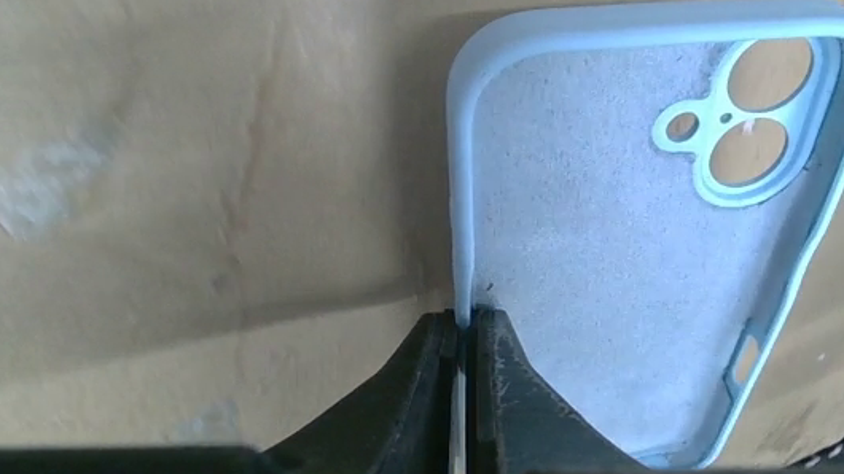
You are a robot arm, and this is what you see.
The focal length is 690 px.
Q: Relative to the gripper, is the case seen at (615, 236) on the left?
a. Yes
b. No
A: b.
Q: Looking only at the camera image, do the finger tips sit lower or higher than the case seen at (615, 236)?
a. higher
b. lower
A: b.
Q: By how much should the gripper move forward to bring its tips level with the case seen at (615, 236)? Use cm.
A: 1.4 centimetres
